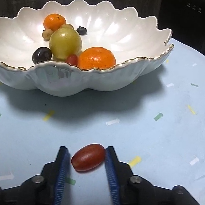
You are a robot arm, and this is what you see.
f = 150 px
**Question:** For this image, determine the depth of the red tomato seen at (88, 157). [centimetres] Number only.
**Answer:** 11.3

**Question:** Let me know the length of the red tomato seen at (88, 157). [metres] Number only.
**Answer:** 0.029

